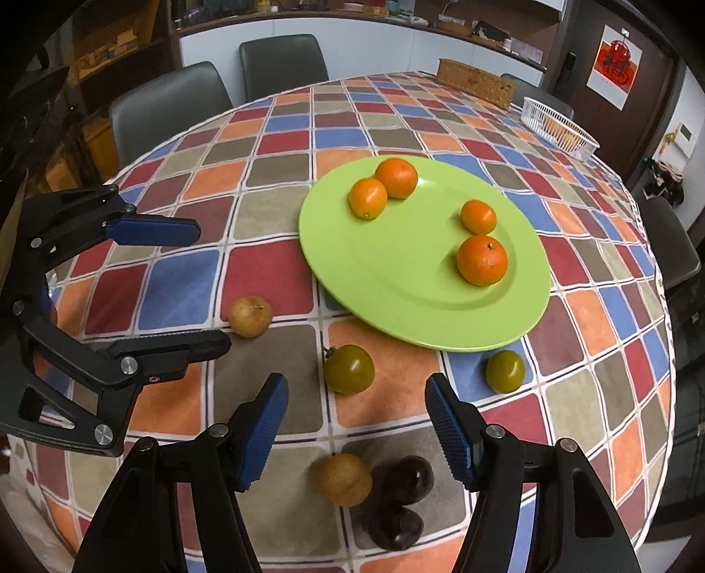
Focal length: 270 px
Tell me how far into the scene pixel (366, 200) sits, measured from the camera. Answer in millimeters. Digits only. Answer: 205
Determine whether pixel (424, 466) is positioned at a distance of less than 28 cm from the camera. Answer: Yep.
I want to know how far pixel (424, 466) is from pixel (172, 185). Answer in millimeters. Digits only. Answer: 368
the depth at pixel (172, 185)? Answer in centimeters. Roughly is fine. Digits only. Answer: 25
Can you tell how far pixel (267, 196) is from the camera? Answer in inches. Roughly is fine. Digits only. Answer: 9
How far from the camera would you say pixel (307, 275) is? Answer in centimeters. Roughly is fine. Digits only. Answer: 19
